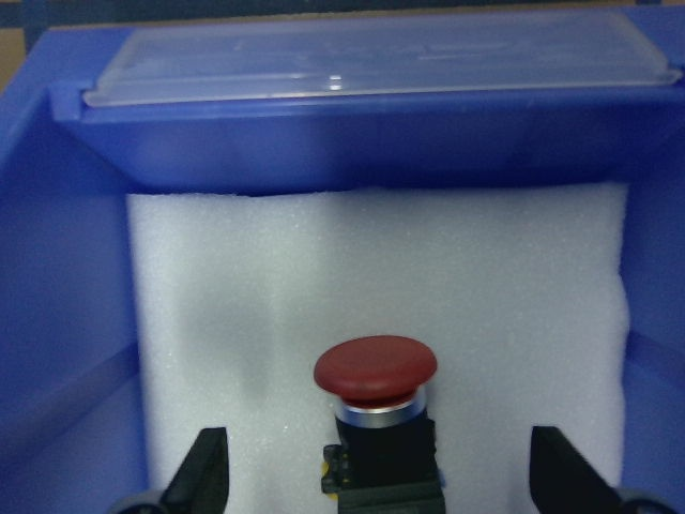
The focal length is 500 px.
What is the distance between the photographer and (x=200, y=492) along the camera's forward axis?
118 mm

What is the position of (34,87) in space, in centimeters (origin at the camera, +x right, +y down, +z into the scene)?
(-8.2, -4.6, 13.1)

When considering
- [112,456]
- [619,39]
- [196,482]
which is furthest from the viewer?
[112,456]

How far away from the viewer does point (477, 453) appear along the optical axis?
18.2 cm

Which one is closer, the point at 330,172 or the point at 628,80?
the point at 628,80

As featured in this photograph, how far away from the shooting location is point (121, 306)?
0.544 ft

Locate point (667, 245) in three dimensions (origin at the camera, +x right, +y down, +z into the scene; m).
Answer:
(0.099, -0.004, 0.153)

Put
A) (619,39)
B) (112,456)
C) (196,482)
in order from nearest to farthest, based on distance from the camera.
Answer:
(196,482) < (619,39) < (112,456)

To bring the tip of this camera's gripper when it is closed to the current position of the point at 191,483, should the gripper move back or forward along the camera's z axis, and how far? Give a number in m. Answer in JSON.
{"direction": "back", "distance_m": 0.046}

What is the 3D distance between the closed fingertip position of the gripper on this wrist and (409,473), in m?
0.014

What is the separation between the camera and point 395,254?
17.3 centimetres

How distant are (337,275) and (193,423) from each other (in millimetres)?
76

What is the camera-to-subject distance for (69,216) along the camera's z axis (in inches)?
5.45

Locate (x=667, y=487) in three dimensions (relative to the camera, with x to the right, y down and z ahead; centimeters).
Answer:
(10.2, 7.2, 15.6)

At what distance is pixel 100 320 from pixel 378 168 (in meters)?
0.100

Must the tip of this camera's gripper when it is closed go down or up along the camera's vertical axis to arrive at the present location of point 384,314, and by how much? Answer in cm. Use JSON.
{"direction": "up", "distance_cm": 3.8}

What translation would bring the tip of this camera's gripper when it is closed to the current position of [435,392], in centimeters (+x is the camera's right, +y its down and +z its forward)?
(2.0, -0.9, 1.9)

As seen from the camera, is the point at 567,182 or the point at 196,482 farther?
the point at 567,182

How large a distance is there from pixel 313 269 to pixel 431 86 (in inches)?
2.91

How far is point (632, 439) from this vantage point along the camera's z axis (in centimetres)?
17.3

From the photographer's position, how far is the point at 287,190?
17.3cm

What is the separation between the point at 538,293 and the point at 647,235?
0.126 ft

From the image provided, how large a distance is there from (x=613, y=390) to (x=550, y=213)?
68 millimetres

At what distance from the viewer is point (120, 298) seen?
0.165 metres

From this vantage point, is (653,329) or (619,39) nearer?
(619,39)

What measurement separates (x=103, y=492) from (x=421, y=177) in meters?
0.143

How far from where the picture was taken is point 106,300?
15.7 cm
